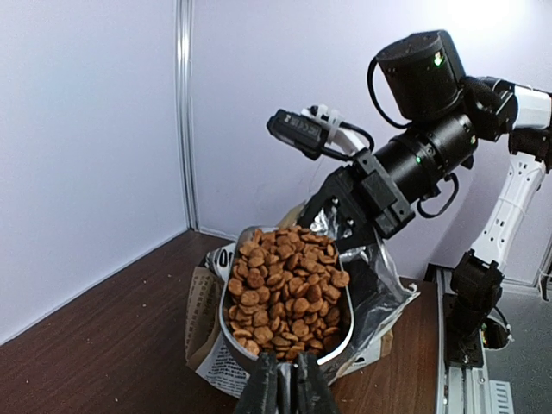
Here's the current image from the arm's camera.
From this vantage point, how far off is the spot at pixel column 303, row 243, in cm? No need to be exact. Answer in JSON. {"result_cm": 14}
From this vantage point, how far off is the spot at pixel column 288, row 225, in cm? No need to be exact. Answer in JSON. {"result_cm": 25}
From this vantage point, how far off is the spot at pixel column 410, row 78, in cm? No need to be exact. Answer in JSON. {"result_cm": 19}
From this vantage point, how far off is the spot at pixel column 210, row 206, in cm? No need to be exact. Answer in JSON. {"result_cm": 87}
From this vantage point, how far off is the spot at pixel column 187, row 395, in cm? No need to be exact. Answer in JSON. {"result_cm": 34}
From this vantage point, how far off is the spot at pixel column 367, row 399, in cm? No need to be exact. Answer in JSON. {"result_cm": 34}
From this vantage point, how far off is the spot at pixel column 232, row 159, in cm? No need to be exact. Answer in JSON. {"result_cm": 78}
